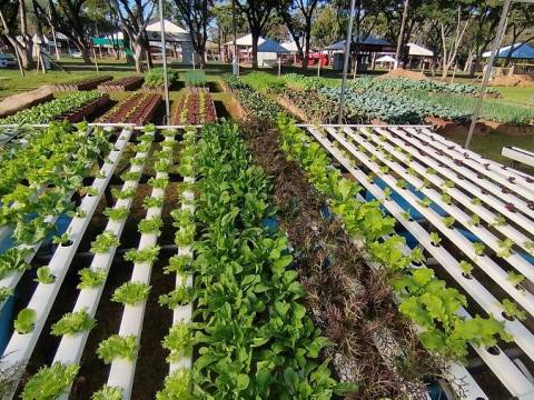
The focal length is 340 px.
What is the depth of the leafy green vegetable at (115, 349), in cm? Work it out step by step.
Endpoints: (96, 351), (139, 345)
Real size ≈ 20.6 cm
Size in the image = sqrt((139 - 96)^2 + (351 - 345)^2) = 43 px
Distance from the camera = focal length * real size / size in the image = 340 * 20.6 / 43 = 162.9 cm
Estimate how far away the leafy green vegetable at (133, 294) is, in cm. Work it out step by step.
Endpoints: (113, 293), (149, 294)
Real size ≈ 20.2 cm
Size in the image = sqrt((149 - 113)^2 + (294 - 293)^2) = 36 px
Distance from the camera = focal length * real size / size in the image = 340 * 20.2 / 36 = 190.8 cm
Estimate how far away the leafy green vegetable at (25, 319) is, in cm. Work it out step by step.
Endpoints: (25, 308), (25, 334)
Real size ≈ 12.6 cm
Size in the image = 334 - 308 = 26 px
Distance from the camera = focal length * real size / size in the image = 340 * 12.6 / 26 = 164.8 cm
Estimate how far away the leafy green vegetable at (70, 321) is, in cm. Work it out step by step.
Endpoints: (50, 332), (95, 319)
Real size ≈ 23.4 cm
Size in the image = sqrt((95 - 50)^2 + (332 - 319)^2) = 47 px
Distance from the camera = focal length * real size / size in the image = 340 * 23.4 / 47 = 169.3 cm
